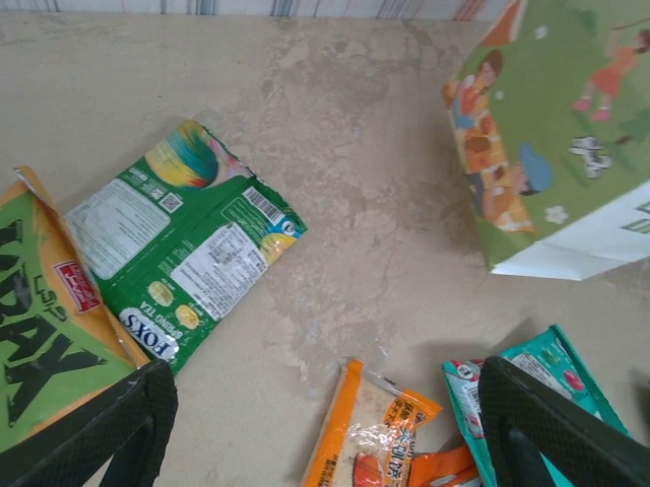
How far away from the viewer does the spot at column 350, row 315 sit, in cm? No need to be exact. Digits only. 33
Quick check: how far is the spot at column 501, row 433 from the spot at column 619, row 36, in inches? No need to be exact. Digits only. 10
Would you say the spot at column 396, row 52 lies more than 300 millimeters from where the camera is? yes
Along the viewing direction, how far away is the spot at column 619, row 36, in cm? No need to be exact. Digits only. 22
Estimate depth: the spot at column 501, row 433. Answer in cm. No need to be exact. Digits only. 8
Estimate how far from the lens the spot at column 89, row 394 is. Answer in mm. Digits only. 222
